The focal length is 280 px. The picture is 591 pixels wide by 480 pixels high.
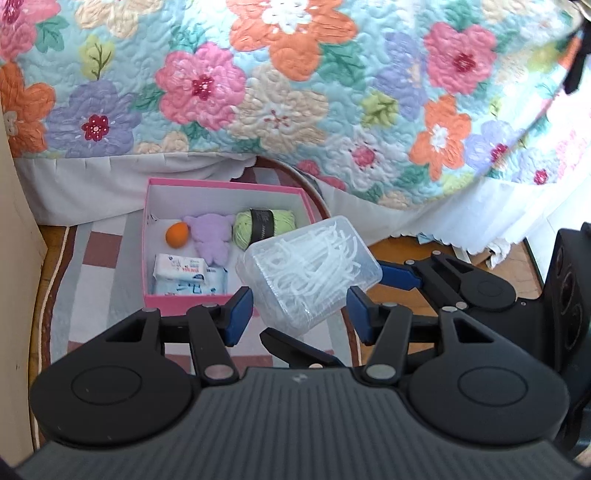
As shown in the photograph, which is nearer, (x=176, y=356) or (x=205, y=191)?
(x=176, y=356)

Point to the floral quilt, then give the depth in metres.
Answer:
(295,92), 0.356 metres

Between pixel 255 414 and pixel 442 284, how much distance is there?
15.2 centimetres

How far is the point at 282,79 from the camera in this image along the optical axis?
0.340 m

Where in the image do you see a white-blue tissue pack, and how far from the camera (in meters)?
[184, 275], 0.395 meters

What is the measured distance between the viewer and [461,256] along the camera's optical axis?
0.823 m

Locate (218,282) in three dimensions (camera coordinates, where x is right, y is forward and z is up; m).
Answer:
(-0.130, 0.435, -0.090)

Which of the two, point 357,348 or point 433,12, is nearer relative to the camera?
point 433,12

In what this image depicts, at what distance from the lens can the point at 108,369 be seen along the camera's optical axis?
0.169 ft

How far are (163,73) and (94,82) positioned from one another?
4.55 inches

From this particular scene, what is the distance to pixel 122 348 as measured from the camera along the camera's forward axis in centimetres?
6.1

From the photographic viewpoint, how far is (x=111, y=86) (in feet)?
0.957

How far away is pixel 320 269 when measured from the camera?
0.165m

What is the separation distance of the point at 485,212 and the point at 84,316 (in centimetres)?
87.5

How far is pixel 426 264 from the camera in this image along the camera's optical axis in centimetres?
18.6

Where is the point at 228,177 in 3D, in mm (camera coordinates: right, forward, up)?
(-138, 539, 101)

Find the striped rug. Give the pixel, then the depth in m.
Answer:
[92,291], 0.342 m

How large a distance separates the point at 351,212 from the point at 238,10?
42.1 centimetres

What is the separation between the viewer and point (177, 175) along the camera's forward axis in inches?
19.17

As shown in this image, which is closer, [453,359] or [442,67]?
[453,359]
